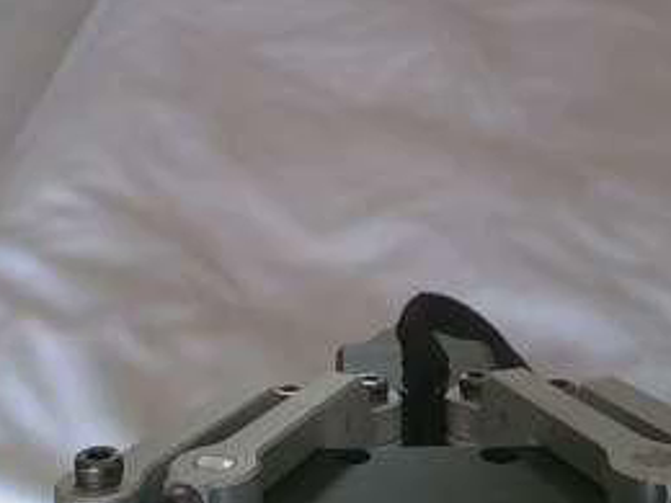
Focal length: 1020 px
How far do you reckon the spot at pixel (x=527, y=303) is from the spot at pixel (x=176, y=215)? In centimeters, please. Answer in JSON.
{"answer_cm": 21.7}
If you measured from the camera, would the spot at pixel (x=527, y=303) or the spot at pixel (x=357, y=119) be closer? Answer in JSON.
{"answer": "spot at pixel (x=527, y=303)"}
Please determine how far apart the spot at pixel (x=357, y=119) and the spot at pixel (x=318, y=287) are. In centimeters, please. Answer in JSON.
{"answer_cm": 22.9}
